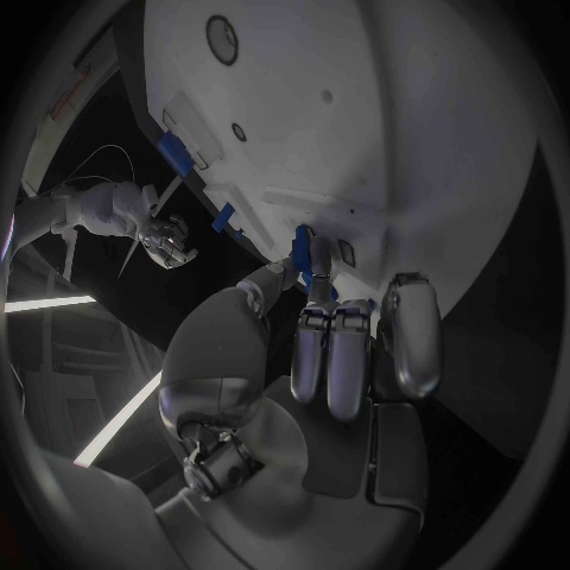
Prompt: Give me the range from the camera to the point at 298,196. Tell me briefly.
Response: 0.116 m from the camera.

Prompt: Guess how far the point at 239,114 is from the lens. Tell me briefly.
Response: The camera is 0.072 m from the point at 239,114.

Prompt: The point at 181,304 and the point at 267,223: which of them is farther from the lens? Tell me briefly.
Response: The more distant is the point at 181,304.

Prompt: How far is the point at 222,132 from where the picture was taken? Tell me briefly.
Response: The depth is 0.108 m.

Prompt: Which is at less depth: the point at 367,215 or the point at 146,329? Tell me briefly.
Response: The point at 367,215, it seems.

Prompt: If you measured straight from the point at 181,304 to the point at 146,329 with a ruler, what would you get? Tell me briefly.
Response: Looks like 0.387 m.

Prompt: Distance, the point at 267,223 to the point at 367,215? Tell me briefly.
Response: About 0.154 m.

